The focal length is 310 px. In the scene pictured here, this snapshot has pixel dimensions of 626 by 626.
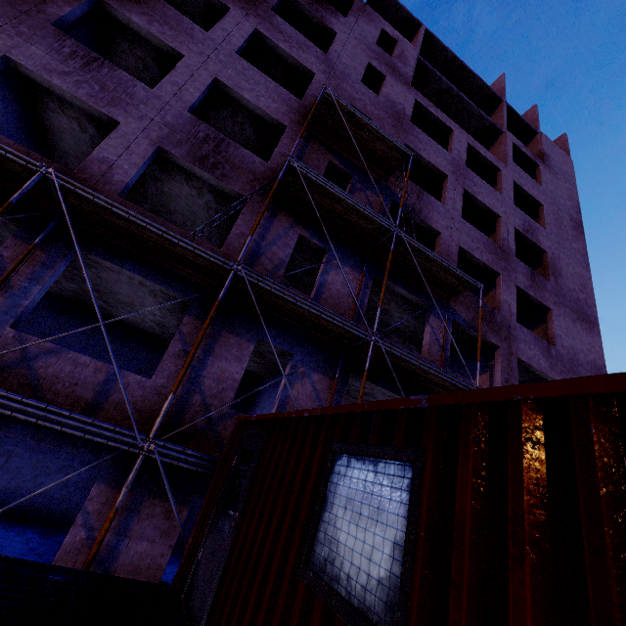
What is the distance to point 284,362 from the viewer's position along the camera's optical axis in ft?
40.4

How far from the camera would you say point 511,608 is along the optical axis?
1.11m

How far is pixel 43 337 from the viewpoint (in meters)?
13.1

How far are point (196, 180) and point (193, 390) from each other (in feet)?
23.8

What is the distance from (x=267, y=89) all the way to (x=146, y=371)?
42.4ft

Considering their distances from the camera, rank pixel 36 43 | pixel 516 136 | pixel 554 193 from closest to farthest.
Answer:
pixel 36 43 → pixel 554 193 → pixel 516 136

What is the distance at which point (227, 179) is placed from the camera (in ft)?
32.7

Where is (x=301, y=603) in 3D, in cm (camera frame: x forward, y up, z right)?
(210, -195, -8)

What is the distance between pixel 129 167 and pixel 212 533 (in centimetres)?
906

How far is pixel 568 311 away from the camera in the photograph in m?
17.3

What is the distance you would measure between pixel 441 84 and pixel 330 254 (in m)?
17.2

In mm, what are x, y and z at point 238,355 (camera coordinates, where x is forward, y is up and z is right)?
(8383, -1140, -2004)

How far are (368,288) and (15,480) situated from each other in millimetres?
14633

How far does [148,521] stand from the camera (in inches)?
255

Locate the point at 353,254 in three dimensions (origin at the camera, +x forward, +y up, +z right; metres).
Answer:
(11.41, 2.12, 1.48)

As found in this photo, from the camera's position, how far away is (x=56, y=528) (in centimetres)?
1147

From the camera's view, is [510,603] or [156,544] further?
[156,544]

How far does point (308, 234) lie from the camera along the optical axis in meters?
10.8

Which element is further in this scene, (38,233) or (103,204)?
(38,233)

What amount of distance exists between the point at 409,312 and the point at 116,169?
38.9 feet

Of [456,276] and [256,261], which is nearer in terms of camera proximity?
[256,261]

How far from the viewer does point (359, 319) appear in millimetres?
10602

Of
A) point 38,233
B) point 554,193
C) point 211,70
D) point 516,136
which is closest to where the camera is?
point 38,233
